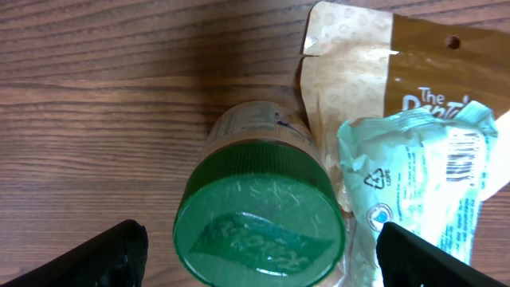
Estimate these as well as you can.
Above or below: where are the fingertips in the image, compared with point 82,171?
below
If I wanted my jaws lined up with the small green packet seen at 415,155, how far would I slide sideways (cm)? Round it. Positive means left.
-7
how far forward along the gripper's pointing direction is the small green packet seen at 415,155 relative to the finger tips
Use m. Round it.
0.03
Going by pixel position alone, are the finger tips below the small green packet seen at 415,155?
yes
